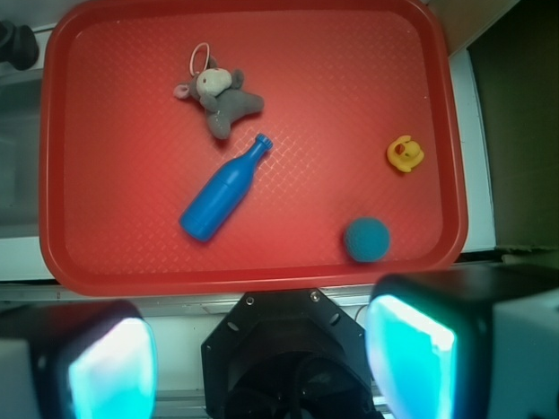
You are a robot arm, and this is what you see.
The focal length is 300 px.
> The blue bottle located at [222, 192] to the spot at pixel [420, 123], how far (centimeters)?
~20.8 cm.
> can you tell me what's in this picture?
a robot's gripper is in front of a red tray holding a few small toys and a bottle.
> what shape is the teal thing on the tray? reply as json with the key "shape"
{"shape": "round"}
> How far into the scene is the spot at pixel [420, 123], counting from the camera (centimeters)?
~29.9 cm.
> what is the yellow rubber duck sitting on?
the yellow duck is on the red tray.
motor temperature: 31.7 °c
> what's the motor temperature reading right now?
the motor temperature is 31.7 °c.
